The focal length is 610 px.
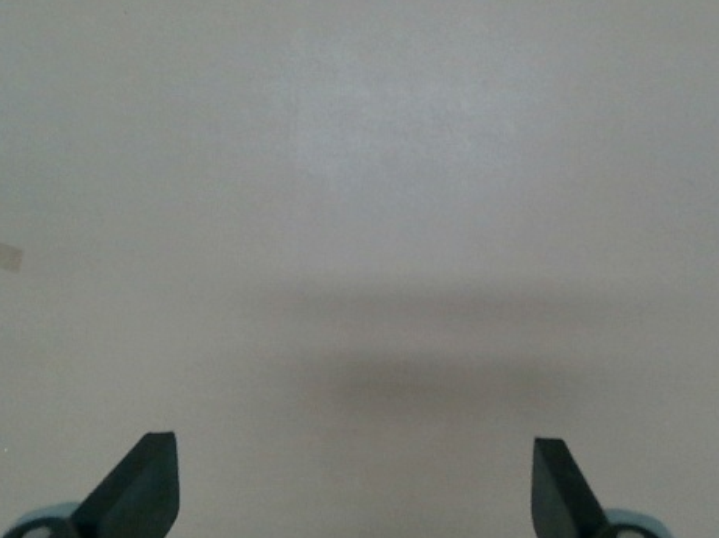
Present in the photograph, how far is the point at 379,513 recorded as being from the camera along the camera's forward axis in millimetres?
602

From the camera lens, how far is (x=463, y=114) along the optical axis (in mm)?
547

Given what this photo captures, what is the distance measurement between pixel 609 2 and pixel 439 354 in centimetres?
36.3

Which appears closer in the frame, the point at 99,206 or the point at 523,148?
the point at 523,148

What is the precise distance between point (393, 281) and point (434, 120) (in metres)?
0.155

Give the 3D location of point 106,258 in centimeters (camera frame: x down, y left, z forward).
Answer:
(-1.1, 24.1, 59.5)

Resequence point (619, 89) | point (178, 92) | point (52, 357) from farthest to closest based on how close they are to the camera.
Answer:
point (52, 357) → point (178, 92) → point (619, 89)

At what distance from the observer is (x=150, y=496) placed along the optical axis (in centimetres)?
14.1

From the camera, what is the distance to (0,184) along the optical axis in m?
0.595

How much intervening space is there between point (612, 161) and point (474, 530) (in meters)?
0.379

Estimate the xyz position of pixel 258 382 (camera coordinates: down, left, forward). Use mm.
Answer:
(109, 96, 596)

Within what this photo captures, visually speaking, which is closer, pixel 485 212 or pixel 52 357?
pixel 485 212

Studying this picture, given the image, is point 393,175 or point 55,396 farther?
point 55,396

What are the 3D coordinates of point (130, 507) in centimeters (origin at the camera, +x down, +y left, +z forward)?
(4.9, 4.7, 13.0)

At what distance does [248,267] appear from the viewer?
0.583m

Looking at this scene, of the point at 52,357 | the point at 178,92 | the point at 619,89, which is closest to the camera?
the point at 619,89

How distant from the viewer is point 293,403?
23.43 inches

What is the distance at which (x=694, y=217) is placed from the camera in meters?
0.540

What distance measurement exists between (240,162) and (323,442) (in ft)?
0.915

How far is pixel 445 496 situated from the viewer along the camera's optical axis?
0.594m

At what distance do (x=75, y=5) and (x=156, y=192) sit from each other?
0.191 metres

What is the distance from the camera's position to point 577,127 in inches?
21.24

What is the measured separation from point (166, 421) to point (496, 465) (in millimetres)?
323
